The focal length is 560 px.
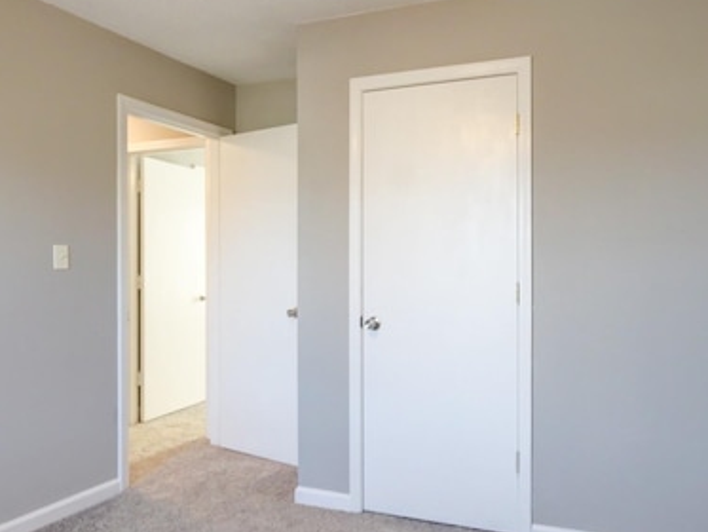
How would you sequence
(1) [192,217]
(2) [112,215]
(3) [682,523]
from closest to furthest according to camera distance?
(3) [682,523]
(2) [112,215]
(1) [192,217]

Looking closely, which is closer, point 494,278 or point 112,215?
point 494,278

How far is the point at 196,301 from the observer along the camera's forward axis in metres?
4.98

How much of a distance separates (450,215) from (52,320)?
195cm

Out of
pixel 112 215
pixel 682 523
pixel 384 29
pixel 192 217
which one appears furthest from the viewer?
pixel 192 217

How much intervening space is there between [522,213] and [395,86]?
87 centimetres

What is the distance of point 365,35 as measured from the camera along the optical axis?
277cm

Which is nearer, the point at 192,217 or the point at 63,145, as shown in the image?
the point at 63,145

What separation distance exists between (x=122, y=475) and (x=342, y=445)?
125cm

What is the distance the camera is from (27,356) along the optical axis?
285 cm

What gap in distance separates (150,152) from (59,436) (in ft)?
7.37

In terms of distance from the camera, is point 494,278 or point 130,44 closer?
point 494,278

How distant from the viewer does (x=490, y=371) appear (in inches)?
96.2

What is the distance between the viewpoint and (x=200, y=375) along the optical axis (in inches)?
199

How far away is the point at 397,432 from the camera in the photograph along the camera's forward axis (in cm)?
268

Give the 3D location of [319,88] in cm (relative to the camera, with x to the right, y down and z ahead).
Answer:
(-14, -87, 289)

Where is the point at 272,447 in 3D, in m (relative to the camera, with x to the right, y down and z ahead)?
(-0.48, 1.14, 3.64)

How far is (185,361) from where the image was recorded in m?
4.92

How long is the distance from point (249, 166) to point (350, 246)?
125 cm

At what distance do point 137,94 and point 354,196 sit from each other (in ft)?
4.76

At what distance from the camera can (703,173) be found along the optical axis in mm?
1988

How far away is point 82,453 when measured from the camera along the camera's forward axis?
3070 mm

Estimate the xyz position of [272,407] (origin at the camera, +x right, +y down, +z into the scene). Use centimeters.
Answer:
(-48, 89, 365)
